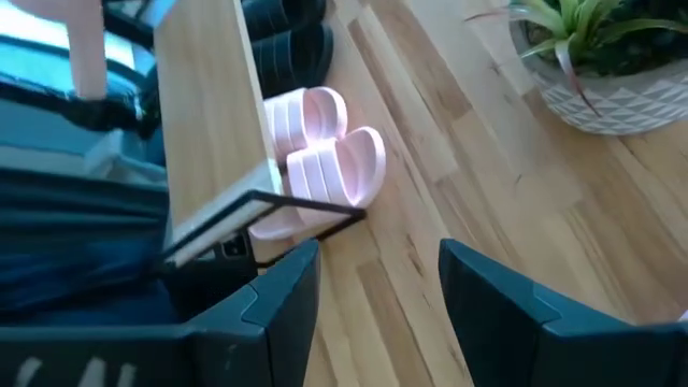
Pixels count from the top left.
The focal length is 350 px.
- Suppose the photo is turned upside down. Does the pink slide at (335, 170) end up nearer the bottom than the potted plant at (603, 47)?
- no
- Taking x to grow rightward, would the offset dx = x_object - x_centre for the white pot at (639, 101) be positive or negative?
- positive
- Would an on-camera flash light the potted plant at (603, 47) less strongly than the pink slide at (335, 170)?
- no
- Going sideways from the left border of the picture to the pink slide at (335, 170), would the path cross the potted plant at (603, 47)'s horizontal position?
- no
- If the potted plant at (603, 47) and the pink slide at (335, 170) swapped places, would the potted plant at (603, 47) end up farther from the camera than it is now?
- yes
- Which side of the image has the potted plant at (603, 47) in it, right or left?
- right
